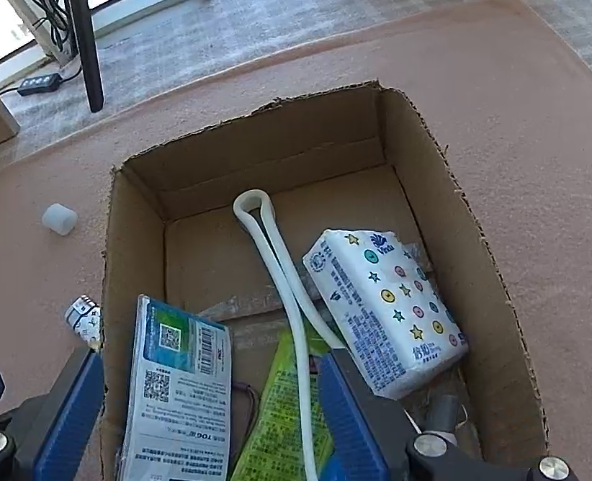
camera depth of the spot at pixel x=268, y=392 (mm)	205
camera depth of the spot at pixel x=201, y=96 (mm)	347
camera depth of the spot at pixel x=113, y=282 (mm)	201
camera depth of the spot at pixel x=564, y=129 (mm)	263
camera depth of the spot at pixel x=222, y=443 (mm)	192
camera depth of the spot at pixel x=399, y=43 (mm)	335
point-to-point distance the spot at pixel x=113, y=282–the spot at pixel x=222, y=443 (mm)	94
direct distance the spot at pixel x=399, y=43–the spot at pixel x=201, y=96 (mm)	171
